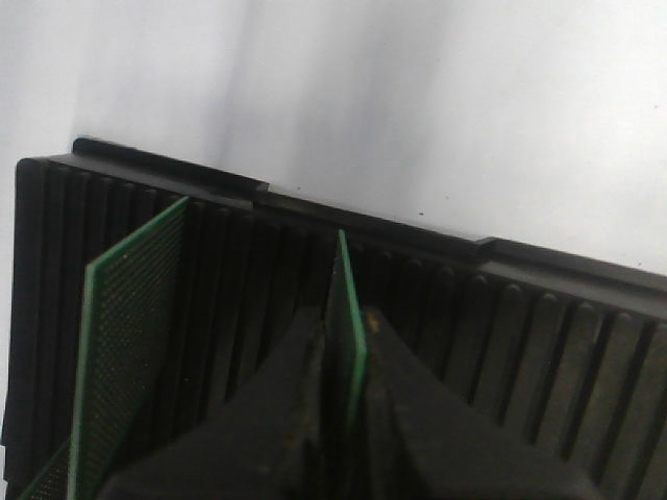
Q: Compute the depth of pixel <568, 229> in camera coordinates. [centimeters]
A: 17.1 cm
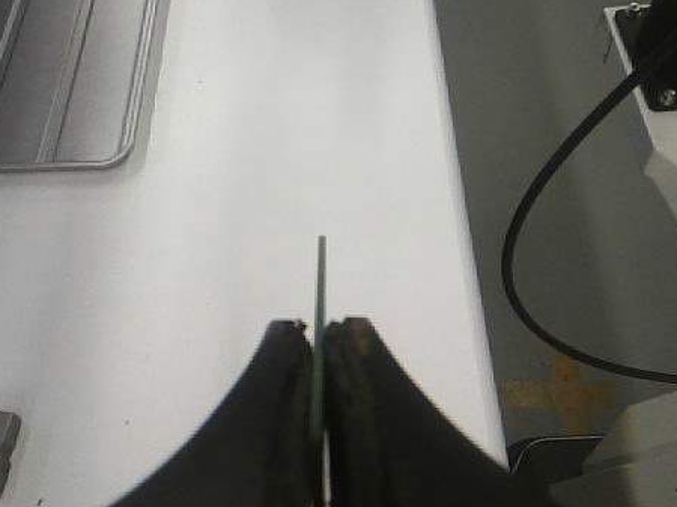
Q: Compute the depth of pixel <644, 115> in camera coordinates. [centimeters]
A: 41.7 cm
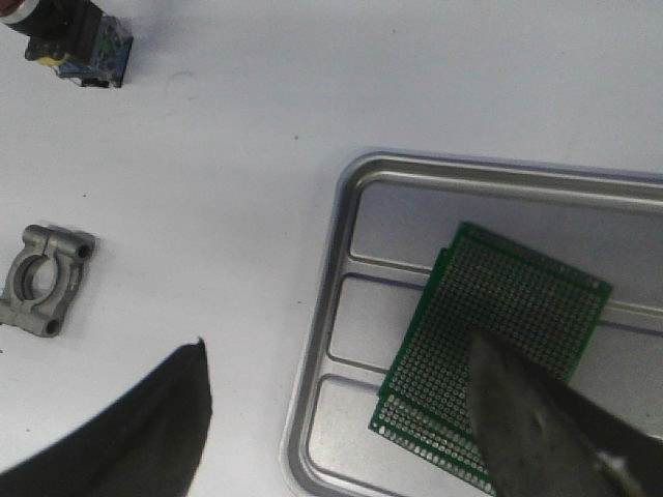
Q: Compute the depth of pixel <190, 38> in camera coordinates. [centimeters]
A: 28.6 cm
